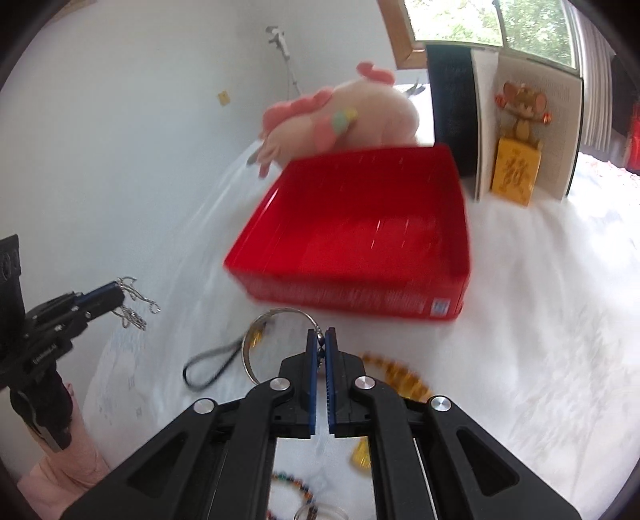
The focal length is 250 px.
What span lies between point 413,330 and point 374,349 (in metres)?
0.042

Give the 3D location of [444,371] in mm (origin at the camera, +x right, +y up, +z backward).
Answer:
(110, -87, -184)

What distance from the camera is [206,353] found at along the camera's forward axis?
0.279m

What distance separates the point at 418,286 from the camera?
0.180m

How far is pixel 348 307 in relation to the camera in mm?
241

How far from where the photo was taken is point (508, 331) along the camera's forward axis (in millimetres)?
178

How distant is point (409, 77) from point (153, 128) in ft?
5.224

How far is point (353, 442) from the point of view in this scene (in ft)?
0.566

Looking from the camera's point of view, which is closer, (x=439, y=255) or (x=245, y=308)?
(x=439, y=255)

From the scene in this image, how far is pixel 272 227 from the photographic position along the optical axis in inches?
13.66

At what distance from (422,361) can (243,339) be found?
0.650 feet

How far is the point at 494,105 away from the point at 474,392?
0.338 m

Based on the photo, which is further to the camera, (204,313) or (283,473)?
(204,313)

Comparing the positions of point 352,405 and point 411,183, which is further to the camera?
point 411,183

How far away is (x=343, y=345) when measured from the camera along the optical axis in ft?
0.766

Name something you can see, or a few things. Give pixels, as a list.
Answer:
- metal bangle (263, 339)
- chain (137, 321)

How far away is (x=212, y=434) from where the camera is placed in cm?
5.6

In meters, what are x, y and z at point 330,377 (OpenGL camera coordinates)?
(0.004, -0.039, -0.085)
